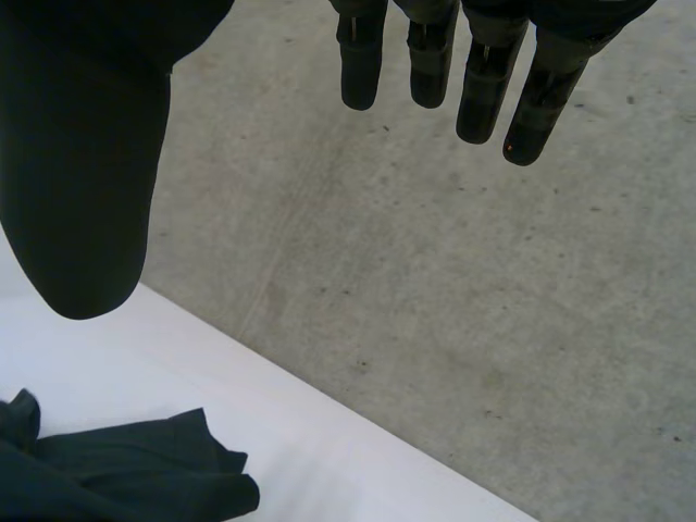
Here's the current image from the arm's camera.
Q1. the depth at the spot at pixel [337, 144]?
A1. 67.4 centimetres

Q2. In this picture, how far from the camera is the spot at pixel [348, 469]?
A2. 54.0 centimetres

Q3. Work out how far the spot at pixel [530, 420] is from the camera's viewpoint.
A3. 63.2 centimetres

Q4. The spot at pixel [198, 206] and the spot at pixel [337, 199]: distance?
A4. 24.9 centimetres

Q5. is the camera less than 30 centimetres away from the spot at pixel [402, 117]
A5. nope

